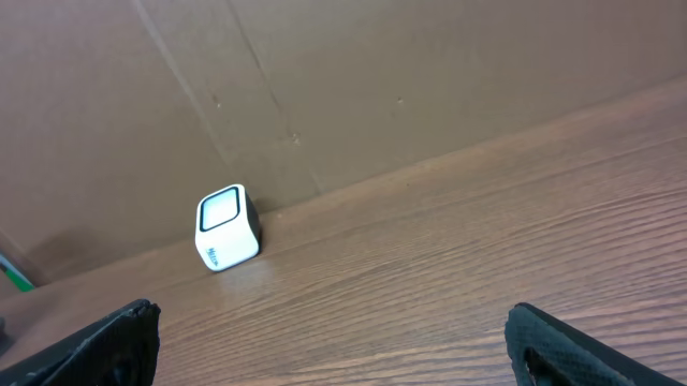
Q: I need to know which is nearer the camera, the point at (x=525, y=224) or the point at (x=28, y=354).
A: point at (x=525, y=224)
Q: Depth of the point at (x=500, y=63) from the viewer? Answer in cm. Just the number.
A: 52.8
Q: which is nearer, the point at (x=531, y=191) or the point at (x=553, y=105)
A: point at (x=531, y=191)
